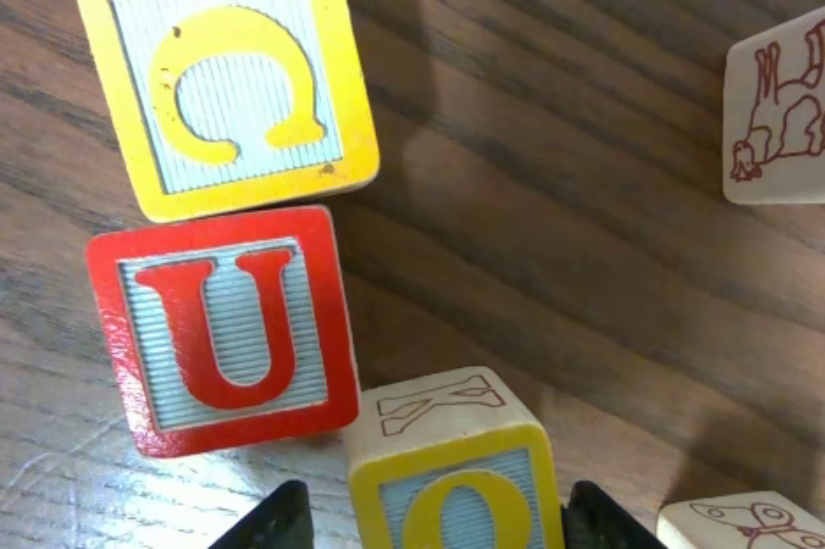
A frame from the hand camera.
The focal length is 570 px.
For a two-finger grasp, how wide is the cube @ (220, 288)? Measure in metres.
0.029 metres.

Give me the range from the camera to the block @ (450, 456). Measure in metres.
0.081 metres.

What is the distance between the camera and the cube @ (220, 288)? Measure in metres.
0.071 metres.

